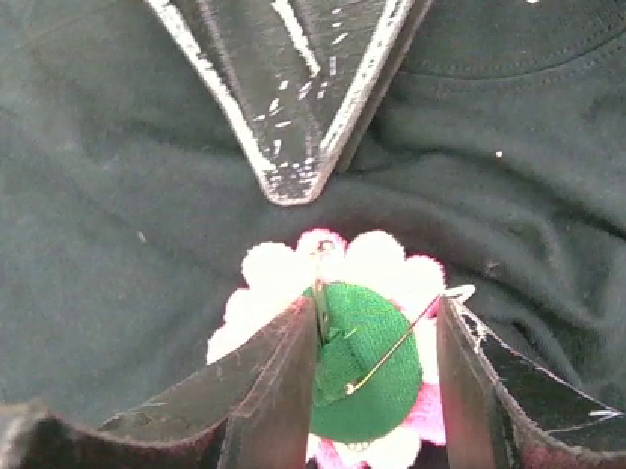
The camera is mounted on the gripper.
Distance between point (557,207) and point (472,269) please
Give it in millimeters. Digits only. 27
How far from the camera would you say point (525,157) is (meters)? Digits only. 0.144
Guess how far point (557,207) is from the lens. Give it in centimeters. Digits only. 14.6
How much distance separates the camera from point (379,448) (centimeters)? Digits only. 15.3
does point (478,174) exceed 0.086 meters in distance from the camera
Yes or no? yes
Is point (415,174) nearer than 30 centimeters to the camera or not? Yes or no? yes
